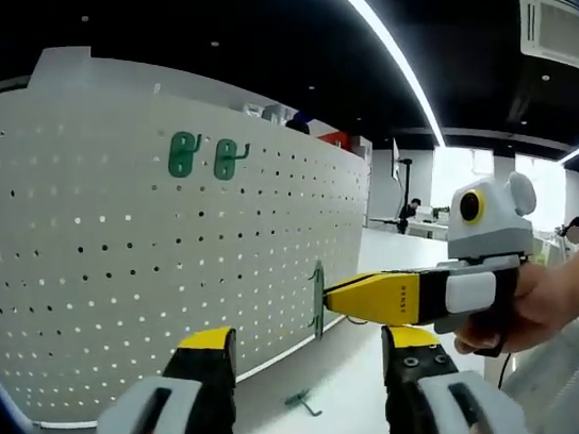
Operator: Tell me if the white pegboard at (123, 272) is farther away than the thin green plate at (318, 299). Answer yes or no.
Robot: Yes.
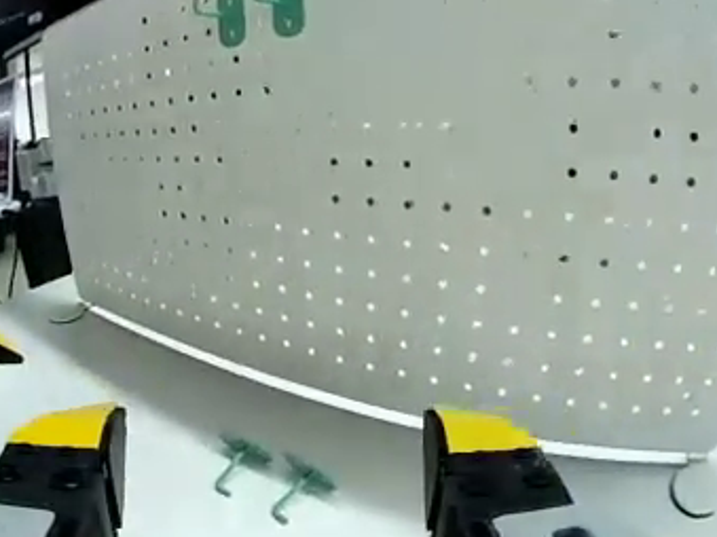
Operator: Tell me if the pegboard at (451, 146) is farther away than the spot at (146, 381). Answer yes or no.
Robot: No.
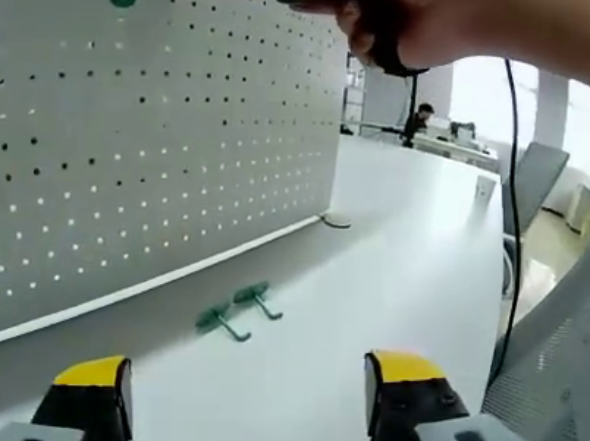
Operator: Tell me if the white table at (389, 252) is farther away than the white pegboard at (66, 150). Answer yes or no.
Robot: Yes.
